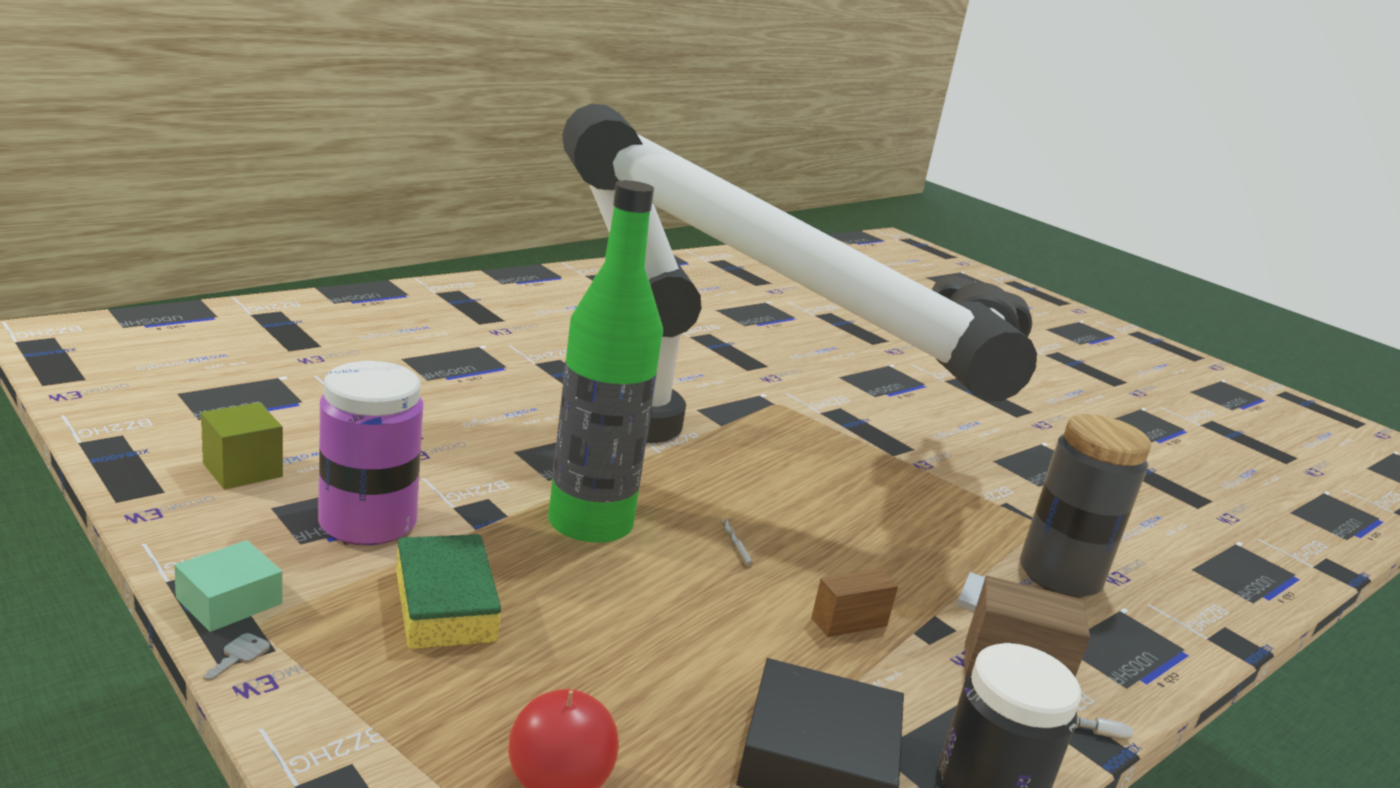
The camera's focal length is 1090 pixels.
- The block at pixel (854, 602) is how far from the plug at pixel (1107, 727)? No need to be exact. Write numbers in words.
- two hundred two millimetres
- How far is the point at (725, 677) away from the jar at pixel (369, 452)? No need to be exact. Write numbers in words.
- three hundred eighteen millimetres
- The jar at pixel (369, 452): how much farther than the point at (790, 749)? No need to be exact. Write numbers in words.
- one hundred forty-seven millimetres
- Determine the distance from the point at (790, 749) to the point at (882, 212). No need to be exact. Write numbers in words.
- four thousand six hundred seventy-eight millimetres
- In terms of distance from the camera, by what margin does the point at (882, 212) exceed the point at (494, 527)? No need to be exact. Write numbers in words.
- four thousand two hundred thirty-nine millimetres
